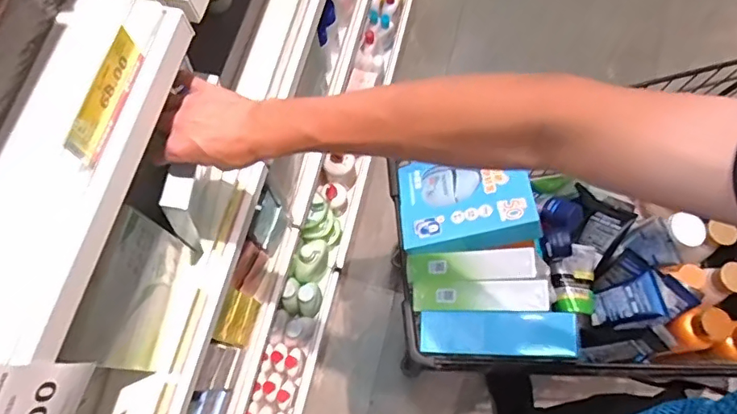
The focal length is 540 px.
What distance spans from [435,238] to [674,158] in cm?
48.9

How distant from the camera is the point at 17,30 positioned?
0.387m

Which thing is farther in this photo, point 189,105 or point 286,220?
point 286,220

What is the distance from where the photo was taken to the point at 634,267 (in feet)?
2.684

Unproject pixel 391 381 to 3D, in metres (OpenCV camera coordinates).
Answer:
(0.060, 0.453, 1.404)

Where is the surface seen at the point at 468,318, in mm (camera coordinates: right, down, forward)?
(126, 140, 679)

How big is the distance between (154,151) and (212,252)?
19.3 centimetres

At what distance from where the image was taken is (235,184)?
0.678 meters

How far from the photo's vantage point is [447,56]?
166.9 centimetres

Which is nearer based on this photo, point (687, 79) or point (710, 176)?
point (710, 176)

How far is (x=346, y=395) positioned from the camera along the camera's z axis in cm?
135.8

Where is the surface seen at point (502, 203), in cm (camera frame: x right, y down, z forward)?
(18.2, -0.5, 73.6)

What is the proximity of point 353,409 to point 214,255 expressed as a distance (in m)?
0.839

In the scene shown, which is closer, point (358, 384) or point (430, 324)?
point (430, 324)

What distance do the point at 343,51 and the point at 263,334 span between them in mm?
579

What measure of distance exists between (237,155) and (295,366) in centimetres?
80.4

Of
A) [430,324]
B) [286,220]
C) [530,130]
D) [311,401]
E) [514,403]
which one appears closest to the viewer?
[530,130]

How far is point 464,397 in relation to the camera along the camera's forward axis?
1333 mm

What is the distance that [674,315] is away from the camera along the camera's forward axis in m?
0.798

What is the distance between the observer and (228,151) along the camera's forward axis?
47.0cm

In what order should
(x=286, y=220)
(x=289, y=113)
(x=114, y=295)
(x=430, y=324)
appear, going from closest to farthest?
(x=289, y=113) < (x=114, y=295) < (x=430, y=324) < (x=286, y=220)

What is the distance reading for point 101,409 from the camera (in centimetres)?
61.1

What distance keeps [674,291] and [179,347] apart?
0.690 meters
